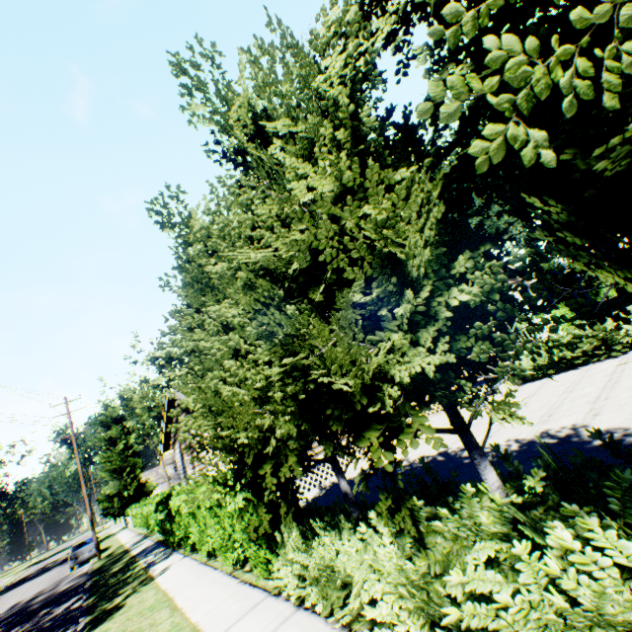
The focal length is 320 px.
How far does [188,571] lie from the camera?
9758 mm

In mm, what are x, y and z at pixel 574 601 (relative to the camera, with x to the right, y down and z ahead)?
(1898, 2101, 2322)

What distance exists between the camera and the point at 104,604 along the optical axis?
409 inches

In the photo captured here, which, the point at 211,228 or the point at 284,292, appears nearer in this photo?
the point at 211,228

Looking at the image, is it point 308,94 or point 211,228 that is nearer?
point 211,228

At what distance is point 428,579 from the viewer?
3242 millimetres

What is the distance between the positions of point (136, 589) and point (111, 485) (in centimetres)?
3882

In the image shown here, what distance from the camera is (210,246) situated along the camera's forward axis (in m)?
2.72

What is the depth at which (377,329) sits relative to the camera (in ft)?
9.66

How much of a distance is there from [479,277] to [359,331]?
1.19 metres

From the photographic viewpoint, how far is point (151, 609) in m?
7.99

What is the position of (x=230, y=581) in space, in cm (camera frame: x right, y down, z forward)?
(-201, 625, 745)

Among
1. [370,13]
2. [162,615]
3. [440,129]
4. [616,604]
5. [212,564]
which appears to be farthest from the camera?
[212,564]

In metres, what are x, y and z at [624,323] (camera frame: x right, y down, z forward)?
(1.56, 0.04, 1.60)

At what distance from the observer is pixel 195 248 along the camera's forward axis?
19.6ft

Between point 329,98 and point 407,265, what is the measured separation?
5.65 feet

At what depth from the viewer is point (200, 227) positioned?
8.85 feet

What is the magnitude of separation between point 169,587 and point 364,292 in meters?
11.1

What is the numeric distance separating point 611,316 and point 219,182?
9.39 ft

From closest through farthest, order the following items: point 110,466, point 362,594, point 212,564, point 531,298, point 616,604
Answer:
point 531,298 → point 616,604 → point 362,594 → point 212,564 → point 110,466

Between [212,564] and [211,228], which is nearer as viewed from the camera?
[211,228]

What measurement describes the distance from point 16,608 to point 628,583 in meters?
29.8

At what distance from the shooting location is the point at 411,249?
2.51m
